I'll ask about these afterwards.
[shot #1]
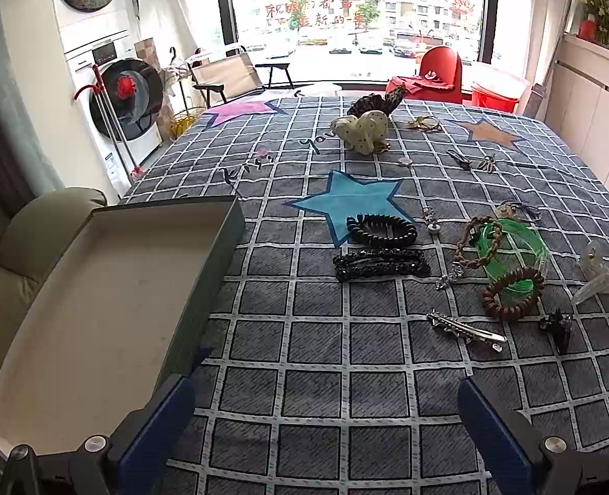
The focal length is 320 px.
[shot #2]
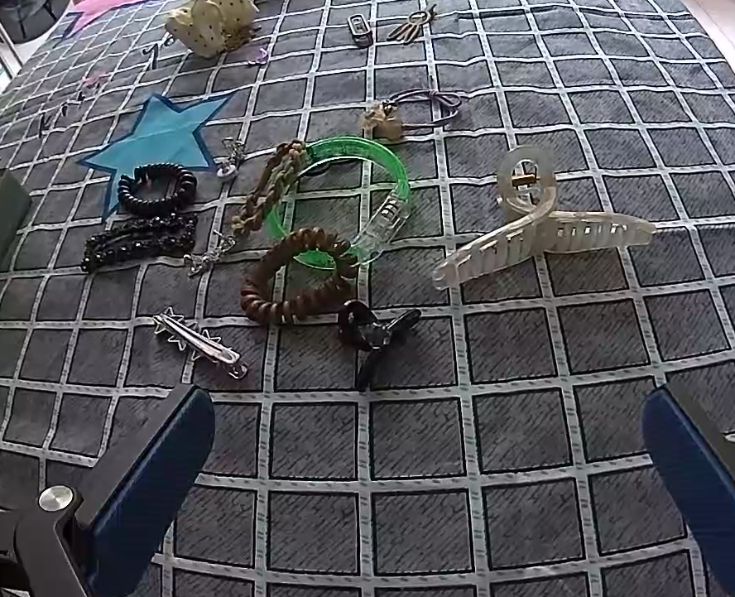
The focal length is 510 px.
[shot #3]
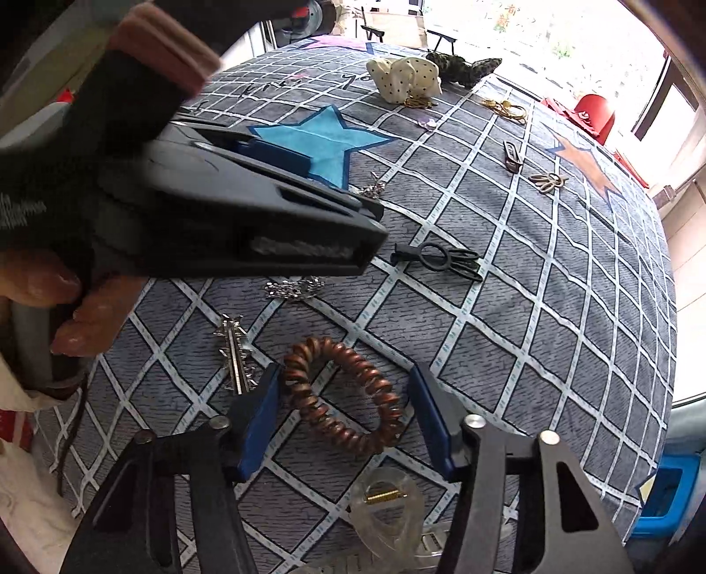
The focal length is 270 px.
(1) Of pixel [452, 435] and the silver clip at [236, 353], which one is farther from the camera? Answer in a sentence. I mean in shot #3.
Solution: It would be the silver clip at [236, 353].
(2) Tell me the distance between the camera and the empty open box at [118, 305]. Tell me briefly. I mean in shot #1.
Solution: Estimated at 25.3 centimetres.
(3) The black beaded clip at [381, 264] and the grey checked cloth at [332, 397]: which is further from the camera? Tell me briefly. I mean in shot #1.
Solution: Probably the black beaded clip.
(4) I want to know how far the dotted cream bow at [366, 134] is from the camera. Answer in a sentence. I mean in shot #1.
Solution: That's 38.8 centimetres.
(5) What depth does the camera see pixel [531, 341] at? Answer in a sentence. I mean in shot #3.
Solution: The camera is 12.7 centimetres from pixel [531, 341].
